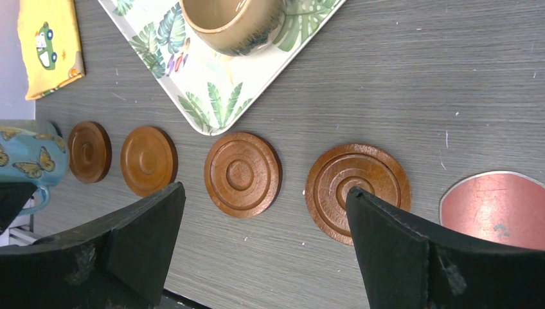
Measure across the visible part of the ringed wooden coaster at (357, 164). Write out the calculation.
True size ~ 10.8 cm
Opposite edges: (311, 215), (398, 162)
Size in pixels = sqrt((398 - 311)**2 + (215 - 162)**2) = 102 px
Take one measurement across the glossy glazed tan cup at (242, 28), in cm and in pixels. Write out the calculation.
True size ~ 9.0 cm
Opposite edges: (192, 28), (280, 28)
Size in pixels = 280 - 192 = 88 px
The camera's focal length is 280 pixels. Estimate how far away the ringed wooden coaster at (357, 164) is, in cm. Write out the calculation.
Distance = focal length * true size / size in pixels = 280 * 10.8 / 102 = 29.6 cm
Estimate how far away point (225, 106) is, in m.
0.366
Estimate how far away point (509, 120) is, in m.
0.245
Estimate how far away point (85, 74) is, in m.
0.488
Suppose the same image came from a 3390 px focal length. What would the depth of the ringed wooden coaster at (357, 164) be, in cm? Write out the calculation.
Distance = focal length * true size / size in pixels = 3390 * 10.8 / 102 = 358.9 cm
